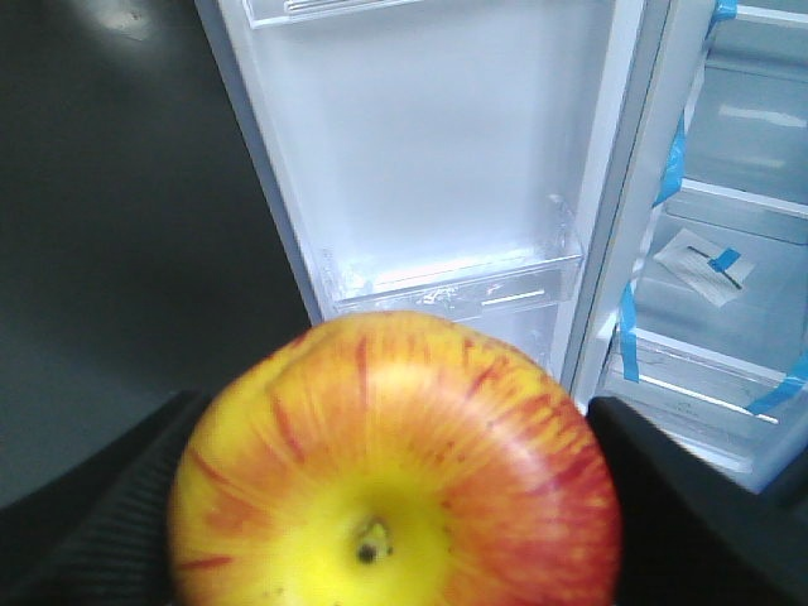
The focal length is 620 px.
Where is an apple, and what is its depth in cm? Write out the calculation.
Pixel: (397, 461)
Opposite edges: (182, 458), (602, 458)
Size in the image = 602 - 182 = 420 px
True size ≈ 6.3 cm
Distance = focal length * true size / size in the image = 620 * 6.3 / 420 = 9.3 cm
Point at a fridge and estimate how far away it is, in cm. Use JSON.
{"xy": [564, 177], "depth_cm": 65.6}
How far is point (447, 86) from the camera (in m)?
0.555
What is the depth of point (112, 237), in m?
1.633
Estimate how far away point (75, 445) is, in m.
1.356
